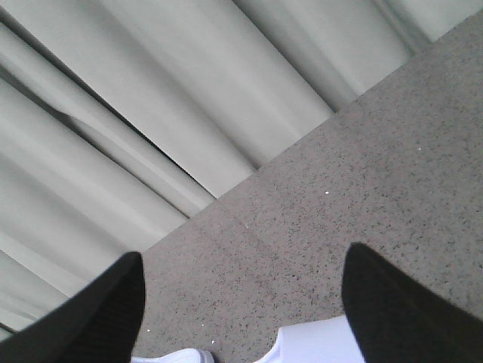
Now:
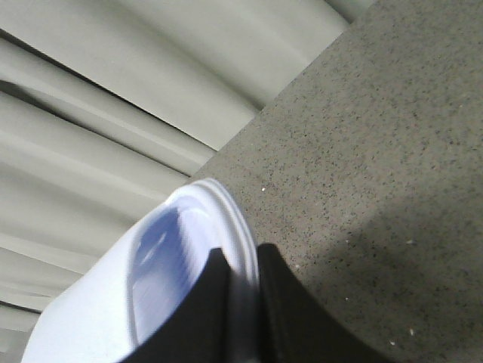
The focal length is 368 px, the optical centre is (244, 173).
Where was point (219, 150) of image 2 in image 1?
[218, 197]
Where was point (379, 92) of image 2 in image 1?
[343, 159]
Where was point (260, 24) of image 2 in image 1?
[264, 101]
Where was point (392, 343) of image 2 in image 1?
hidden
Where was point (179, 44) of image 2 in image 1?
[201, 107]
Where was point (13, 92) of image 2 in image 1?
[65, 123]
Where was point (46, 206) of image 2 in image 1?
[60, 224]
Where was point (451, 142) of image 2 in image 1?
[382, 193]
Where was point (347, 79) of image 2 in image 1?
[324, 149]
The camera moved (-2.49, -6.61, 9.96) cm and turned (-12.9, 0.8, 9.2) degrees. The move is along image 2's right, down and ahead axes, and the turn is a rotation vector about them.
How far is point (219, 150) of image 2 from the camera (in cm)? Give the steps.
In image 1: (218, 197)
Lens distortion: small
With the camera's turn undone = (218, 197) rotated by (12.9, -0.8, -9.2) degrees = (210, 118)
Parallax in y = 118 − 150 = -32 px
Pixels from centre = 118 − 173 = -55 px
Depth = (focal length × move down − pixels from centre × move ahead) ÷ parallax = (368 × (-6.61) − (-55) × 9.96) ÷ (-32) = (-2432.48 − (-547.8)) ÷ (-32) = -1884.68 ÷ (-32) = 58.9 cm
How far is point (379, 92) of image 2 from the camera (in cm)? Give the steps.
In image 1: (343, 159)
Lens distortion: small
With the camera's turn undone = (343, 159) rotated by (12.9, -0.8, -9.2) degrees = (331, 58)
Parallax in x = 331 − 379 = -48 px
Pixels from centre = 331 − 244 = 87 px
Depth = (focal length × move right − pixels from centre × move ahead) ÷ parallax = (368 × (-2.49) − 87 × 9.96) ÷ (-48) = (-916.32 − 866.52) ÷ (-48) = -1782.84 ÷ (-48) = 37.1 cm
